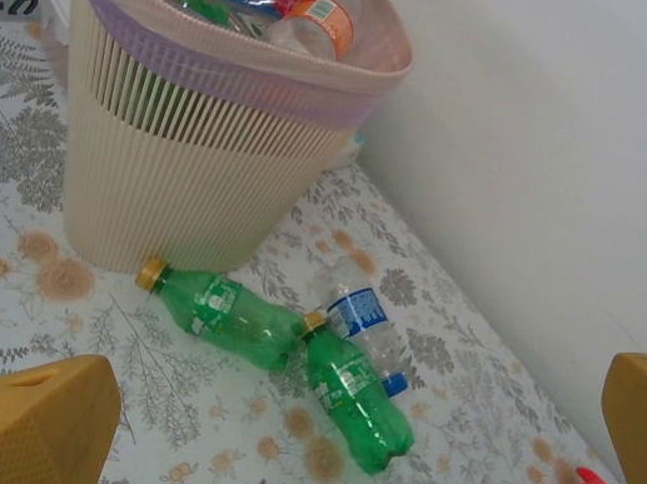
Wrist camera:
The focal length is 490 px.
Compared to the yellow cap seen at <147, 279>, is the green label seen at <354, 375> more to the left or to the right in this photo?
right
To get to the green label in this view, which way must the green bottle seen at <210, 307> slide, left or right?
right
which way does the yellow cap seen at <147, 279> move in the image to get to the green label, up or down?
down
